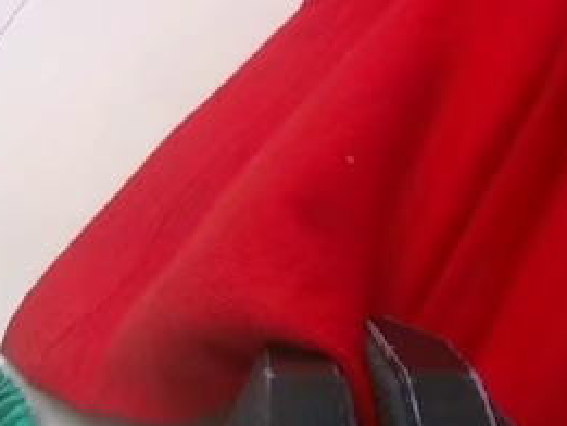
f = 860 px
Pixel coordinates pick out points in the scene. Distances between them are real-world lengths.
Query: How much is the distance from the point at (307, 209) to the point at (14, 61)?
Result: 19 centimetres
Query: Of the point at (550, 324) and the point at (3, 370), which one is farther from the camera?
Result: the point at (3, 370)
Query: Of the point at (14, 61) and the point at (268, 216), which sits deeper in the scene?
Result: the point at (14, 61)
